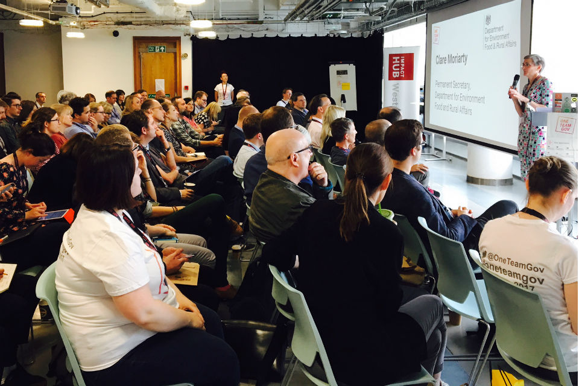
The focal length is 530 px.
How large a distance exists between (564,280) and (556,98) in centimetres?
363

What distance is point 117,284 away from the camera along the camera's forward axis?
1.69 metres

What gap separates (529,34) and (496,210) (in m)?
3.61

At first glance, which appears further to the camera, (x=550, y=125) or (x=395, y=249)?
(x=550, y=125)

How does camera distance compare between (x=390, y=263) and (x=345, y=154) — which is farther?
(x=345, y=154)

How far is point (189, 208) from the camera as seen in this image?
3.85m

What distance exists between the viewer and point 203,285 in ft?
9.11

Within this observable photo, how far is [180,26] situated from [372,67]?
556 cm

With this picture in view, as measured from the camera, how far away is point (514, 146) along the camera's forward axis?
647 centimetres

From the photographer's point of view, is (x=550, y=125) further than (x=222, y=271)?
Yes

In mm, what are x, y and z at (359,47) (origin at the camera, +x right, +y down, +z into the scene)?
(1973, -4074, 14891)

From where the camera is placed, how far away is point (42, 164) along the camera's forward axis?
3.76 m

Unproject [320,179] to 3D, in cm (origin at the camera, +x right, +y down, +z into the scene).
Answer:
(21, -9, 352)

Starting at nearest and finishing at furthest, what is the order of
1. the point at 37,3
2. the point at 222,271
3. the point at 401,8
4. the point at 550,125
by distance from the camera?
the point at 222,271
the point at 550,125
the point at 401,8
the point at 37,3

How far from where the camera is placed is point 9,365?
2391 mm

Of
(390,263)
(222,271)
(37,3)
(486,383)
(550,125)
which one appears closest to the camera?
(390,263)

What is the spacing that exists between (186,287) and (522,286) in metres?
1.55

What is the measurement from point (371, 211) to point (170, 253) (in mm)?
1260

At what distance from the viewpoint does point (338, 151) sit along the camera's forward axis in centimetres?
497

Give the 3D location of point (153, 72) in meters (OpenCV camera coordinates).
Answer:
(-3.92, -3.47, 15.29)

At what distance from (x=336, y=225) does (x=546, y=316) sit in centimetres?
76

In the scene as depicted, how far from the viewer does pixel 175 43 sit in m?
15.2

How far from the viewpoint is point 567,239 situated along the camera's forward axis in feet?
6.29
